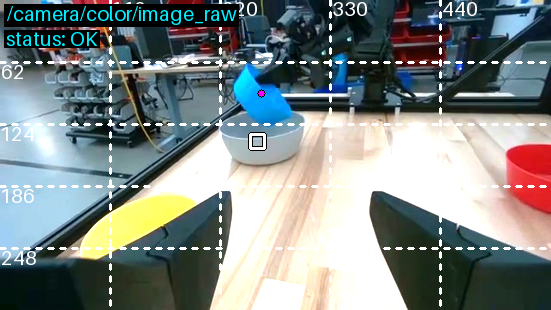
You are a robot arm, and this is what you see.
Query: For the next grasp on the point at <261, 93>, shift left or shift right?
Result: left
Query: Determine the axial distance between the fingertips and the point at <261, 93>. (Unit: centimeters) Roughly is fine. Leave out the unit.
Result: 36
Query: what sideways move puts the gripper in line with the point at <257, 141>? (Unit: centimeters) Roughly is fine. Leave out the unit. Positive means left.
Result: +4
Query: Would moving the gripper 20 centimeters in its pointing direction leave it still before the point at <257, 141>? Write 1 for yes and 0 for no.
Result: 1
